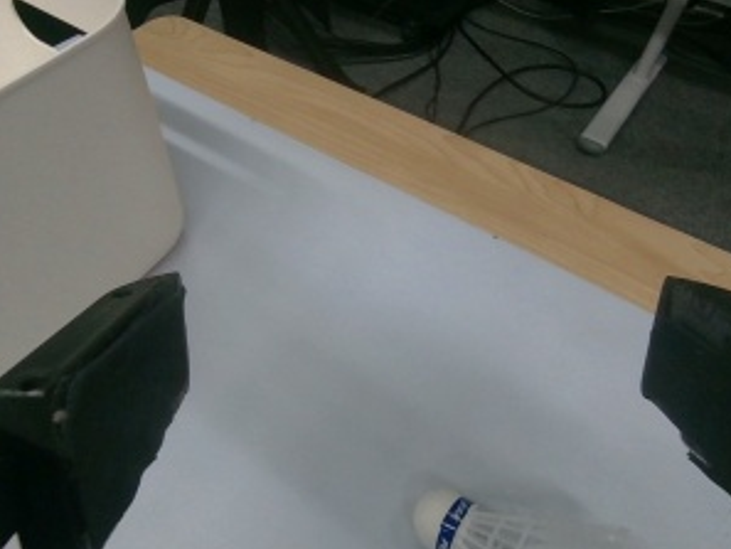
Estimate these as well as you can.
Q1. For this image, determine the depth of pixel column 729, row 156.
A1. approx. 134.0 cm

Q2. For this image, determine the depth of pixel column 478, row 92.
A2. approx. 146.8 cm

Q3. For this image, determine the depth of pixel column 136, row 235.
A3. approx. 27.9 cm

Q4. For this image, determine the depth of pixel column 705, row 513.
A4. approx. 24.6 cm

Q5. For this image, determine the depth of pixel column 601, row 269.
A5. approx. 35.5 cm

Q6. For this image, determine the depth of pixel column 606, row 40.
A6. approx. 162.7 cm

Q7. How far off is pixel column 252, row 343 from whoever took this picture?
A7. approx. 29.1 cm

